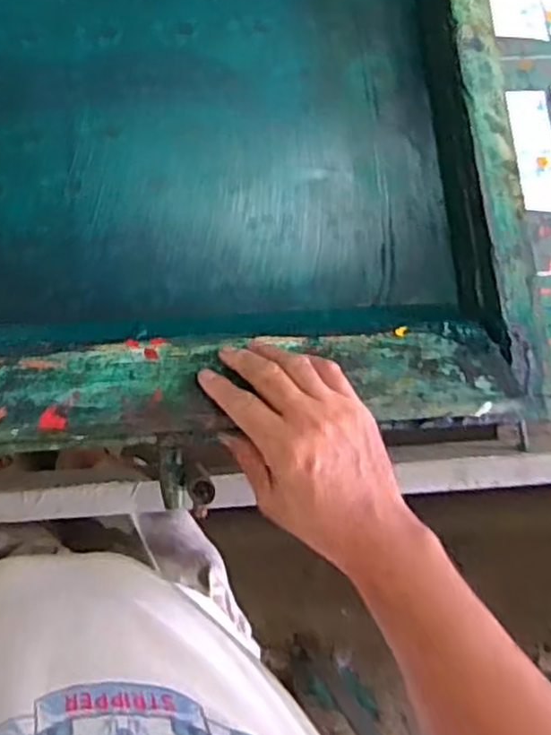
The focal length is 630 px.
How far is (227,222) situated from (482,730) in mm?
376

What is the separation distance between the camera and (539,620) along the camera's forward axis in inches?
69.95

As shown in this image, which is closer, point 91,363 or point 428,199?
point 91,363

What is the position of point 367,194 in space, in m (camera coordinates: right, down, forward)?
(0.085, -0.171, 0.622)

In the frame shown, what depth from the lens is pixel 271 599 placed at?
161.6 centimetres

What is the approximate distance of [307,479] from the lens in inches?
19.15

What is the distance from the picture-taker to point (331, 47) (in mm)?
603

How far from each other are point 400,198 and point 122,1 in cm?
33.2

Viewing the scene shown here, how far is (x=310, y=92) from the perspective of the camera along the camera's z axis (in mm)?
599

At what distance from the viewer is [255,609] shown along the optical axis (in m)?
1.628

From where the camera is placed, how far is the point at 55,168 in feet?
1.769

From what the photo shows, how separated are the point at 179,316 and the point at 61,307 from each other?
4.25 inches

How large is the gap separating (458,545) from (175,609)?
1388 millimetres

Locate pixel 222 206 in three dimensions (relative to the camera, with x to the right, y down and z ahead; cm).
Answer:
(-4.9, -15.4, 58.7)

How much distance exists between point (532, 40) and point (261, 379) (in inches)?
18.36

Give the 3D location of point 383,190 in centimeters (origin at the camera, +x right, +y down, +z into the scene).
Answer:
(10.0, -17.6, 62.7)

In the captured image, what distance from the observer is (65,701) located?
1.175ft

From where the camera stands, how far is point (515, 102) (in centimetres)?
66.8

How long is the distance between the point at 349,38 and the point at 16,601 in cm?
55.7

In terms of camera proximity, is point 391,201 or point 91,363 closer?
point 91,363
